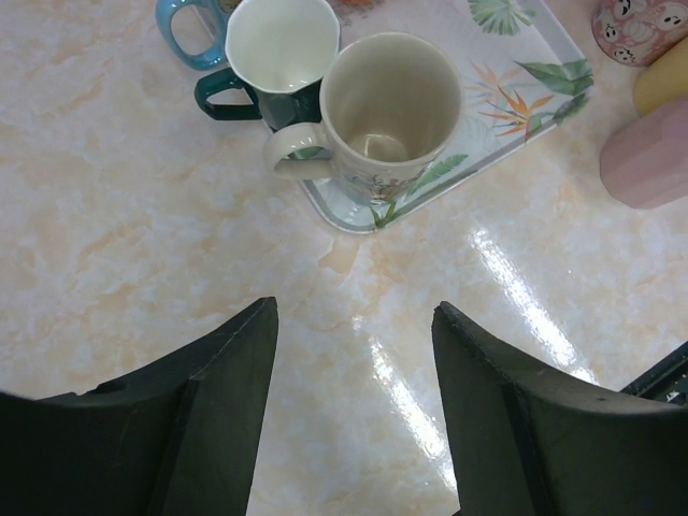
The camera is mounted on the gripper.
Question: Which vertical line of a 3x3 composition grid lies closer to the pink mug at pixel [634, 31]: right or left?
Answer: right

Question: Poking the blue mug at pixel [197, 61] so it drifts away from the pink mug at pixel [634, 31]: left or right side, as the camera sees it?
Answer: right

